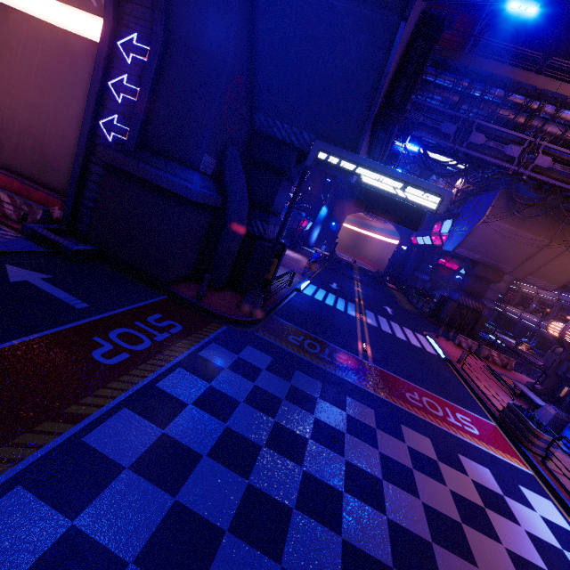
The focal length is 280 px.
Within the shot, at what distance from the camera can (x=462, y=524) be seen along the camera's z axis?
6191 mm

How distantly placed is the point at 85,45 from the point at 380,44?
1137 cm

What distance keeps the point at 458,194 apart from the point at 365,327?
173 feet

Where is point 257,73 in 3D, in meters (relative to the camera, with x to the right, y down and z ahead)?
(-1.06, -8.24, 11.10)

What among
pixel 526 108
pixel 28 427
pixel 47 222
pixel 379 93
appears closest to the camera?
pixel 28 427

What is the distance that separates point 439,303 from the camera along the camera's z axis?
33250mm

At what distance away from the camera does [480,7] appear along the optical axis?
56344 mm

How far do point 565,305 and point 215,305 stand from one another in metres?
50.6

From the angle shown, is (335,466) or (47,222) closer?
(335,466)

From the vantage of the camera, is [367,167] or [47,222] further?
[47,222]

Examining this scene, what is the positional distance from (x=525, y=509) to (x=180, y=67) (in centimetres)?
1719

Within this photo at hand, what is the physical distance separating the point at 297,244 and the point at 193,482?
38.5 metres

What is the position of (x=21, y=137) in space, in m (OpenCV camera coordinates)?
(-11.58, -6.49, 12.54)

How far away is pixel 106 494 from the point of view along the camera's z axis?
4070 millimetres

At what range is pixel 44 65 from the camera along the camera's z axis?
11812mm

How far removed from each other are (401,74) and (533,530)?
14333mm

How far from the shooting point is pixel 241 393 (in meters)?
7.31

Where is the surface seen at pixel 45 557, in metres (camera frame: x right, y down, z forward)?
(-2.74, 3.12, 3.27)

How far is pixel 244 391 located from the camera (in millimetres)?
7418

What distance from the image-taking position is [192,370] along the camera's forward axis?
7.36m

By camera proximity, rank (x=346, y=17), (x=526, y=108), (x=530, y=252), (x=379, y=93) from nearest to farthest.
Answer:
(x=346, y=17) → (x=379, y=93) → (x=526, y=108) → (x=530, y=252)

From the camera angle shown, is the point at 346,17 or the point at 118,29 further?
the point at 118,29

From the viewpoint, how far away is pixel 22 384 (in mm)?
5133
